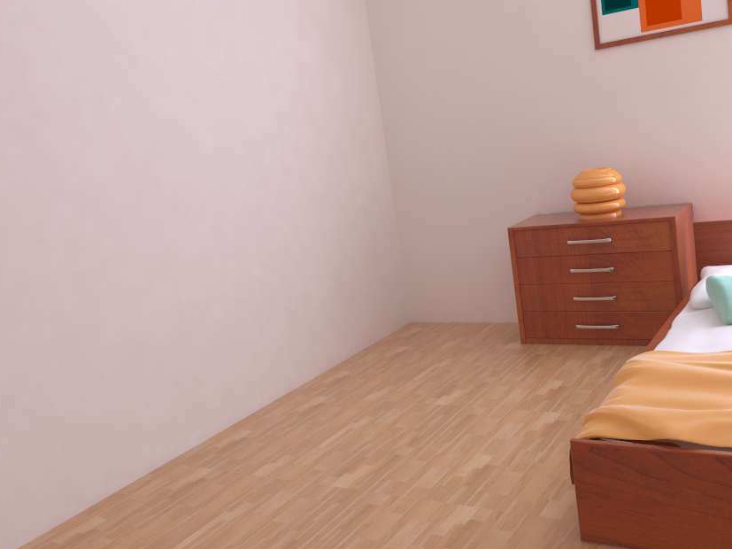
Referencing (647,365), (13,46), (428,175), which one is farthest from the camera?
(428,175)

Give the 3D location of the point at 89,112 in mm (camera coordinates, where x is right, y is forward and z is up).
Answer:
(-1045, 2946, 614)

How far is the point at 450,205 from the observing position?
4.64 metres

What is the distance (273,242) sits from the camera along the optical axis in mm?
3847

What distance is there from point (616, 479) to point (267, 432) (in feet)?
5.56

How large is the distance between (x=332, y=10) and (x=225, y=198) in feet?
4.71

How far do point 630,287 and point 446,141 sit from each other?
139cm

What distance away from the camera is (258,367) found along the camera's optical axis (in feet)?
12.2

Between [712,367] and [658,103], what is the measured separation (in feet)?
6.25

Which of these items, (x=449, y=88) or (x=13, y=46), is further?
(x=449, y=88)

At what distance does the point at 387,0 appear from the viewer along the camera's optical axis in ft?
15.0

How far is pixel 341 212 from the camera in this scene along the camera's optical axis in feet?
14.3

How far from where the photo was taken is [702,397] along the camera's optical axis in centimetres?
224

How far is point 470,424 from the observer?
315 cm

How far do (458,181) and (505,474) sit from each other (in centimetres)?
227

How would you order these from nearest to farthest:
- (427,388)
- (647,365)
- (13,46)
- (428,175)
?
(647,365) < (13,46) < (427,388) < (428,175)

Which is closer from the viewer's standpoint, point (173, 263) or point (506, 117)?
point (173, 263)

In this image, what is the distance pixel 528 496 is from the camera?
2494 millimetres

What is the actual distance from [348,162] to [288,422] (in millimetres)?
1621

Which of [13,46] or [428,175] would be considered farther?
[428,175]

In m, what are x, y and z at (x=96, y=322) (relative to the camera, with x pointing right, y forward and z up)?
(-1.02, 2.94, -0.18)

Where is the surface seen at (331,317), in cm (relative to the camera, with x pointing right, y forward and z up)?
(-19, 424, -23)

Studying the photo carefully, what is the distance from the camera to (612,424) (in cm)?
218
